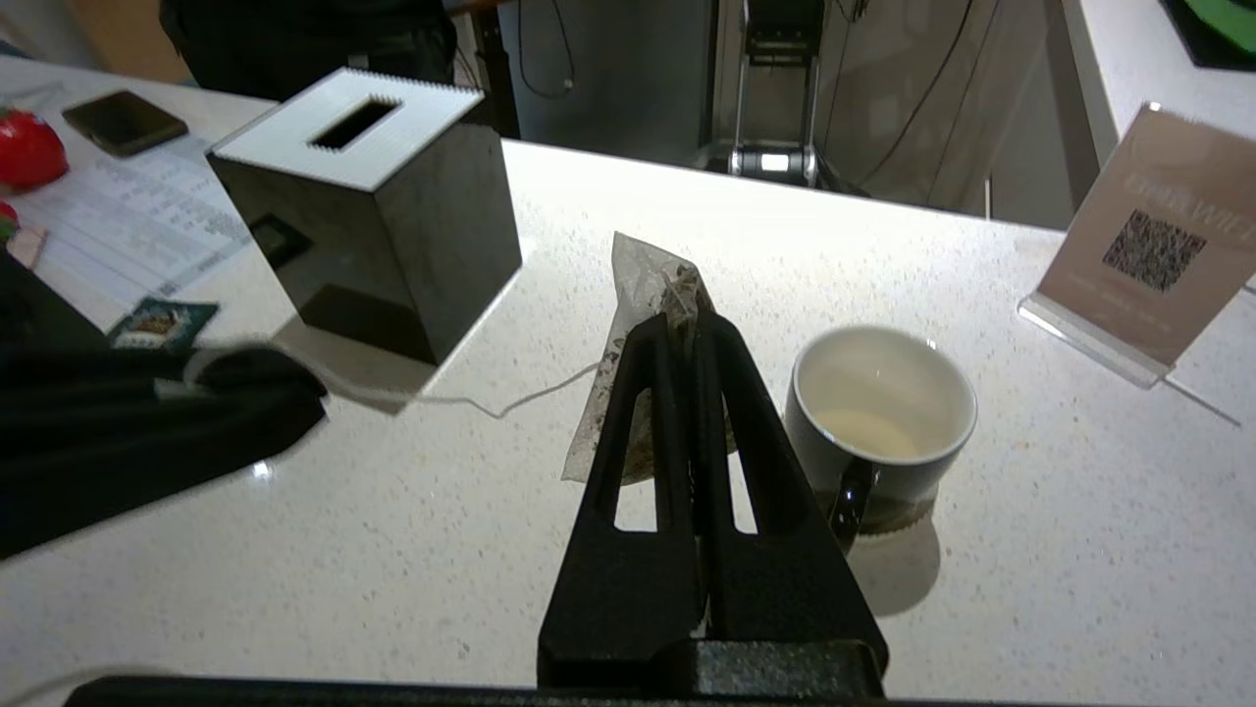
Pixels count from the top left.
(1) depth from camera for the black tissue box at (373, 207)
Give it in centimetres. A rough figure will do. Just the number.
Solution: 36
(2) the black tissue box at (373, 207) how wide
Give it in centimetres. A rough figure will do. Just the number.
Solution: 18
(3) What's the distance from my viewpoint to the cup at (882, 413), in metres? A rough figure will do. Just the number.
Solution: 0.33
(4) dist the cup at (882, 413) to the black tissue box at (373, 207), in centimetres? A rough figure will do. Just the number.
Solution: 31
